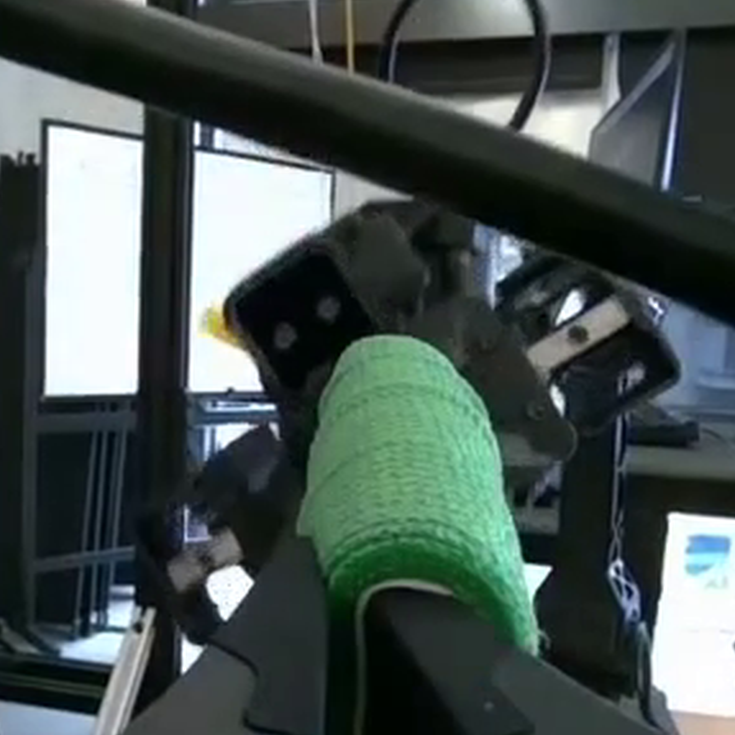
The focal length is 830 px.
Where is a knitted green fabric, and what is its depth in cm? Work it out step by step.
Location: (405, 510)
Endpoints: (321, 562), (516, 530)
Apparent size = √((516 − 321)² + (562 − 530)²) = 198 px
True size ≈ 2.4 cm
Depth = focal length × true size / apparent size = 830 × 2.4 / 198 = 10.1 cm
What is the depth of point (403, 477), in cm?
9.9
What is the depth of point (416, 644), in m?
0.075
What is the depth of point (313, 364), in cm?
29.1
